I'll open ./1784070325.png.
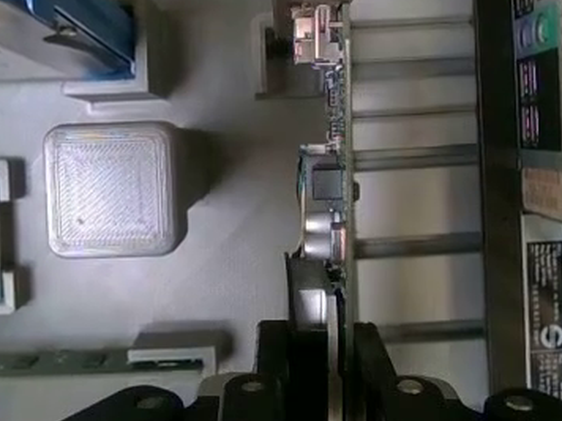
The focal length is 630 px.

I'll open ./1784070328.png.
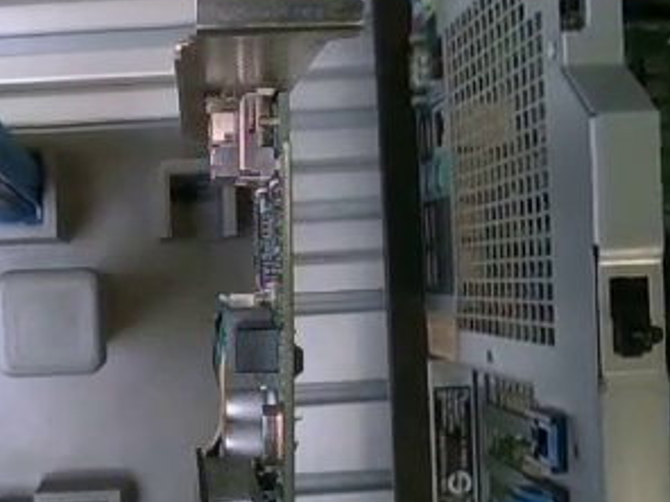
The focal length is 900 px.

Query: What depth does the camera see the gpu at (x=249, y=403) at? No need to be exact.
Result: Roughly 17 cm.
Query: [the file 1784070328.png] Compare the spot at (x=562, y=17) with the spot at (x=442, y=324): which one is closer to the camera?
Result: Pretty sure it's the spot at (x=562, y=17).
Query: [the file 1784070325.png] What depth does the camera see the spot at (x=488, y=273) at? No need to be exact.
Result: Maybe 27 cm.
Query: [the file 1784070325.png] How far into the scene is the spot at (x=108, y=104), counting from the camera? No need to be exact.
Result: I'd say 27 cm.
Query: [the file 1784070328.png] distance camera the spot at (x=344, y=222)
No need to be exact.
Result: That's 40 cm.
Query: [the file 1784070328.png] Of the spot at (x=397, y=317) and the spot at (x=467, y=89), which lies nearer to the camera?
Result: Closer: the spot at (x=467, y=89)
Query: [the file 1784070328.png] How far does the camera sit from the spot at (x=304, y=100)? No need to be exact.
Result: Approximately 39 cm.
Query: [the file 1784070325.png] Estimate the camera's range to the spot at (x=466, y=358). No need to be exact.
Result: Roughly 29 cm.
